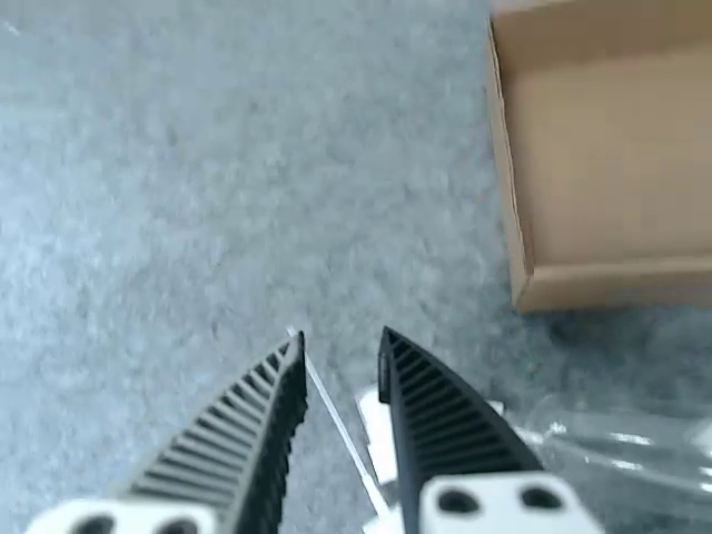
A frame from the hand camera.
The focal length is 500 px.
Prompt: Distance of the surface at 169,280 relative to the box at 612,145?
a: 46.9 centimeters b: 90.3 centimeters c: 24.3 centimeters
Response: c: 24.3 centimeters

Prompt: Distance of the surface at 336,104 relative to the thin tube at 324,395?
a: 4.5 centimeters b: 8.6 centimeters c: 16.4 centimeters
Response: c: 16.4 centimeters

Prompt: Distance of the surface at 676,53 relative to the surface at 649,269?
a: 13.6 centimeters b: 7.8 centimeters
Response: a: 13.6 centimeters

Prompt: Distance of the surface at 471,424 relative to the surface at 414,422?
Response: 1.0 centimeters

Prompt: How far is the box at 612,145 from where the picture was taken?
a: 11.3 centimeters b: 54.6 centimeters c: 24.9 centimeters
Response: c: 24.9 centimeters

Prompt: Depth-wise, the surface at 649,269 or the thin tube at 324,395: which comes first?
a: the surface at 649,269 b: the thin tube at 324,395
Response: a: the surface at 649,269

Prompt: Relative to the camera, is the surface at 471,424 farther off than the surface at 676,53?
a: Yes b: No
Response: b: No

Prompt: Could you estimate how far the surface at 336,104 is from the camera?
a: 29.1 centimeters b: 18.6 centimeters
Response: a: 29.1 centimeters

